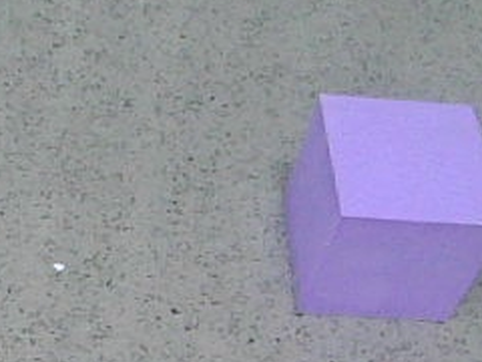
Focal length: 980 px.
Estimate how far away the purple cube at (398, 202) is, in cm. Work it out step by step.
Real size ~ 8.2 cm
Opposite edges: (391, 315), (405, 101)
Size in pixels = sqrt((405 - 391)**2 + (315 - 101)**2) = 214 px
Depth = focal length * real size / size in pixels = 980 * 8.2 / 214 = 37.6 cm
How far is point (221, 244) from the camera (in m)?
0.404
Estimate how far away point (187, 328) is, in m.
0.377
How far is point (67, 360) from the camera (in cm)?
36.2
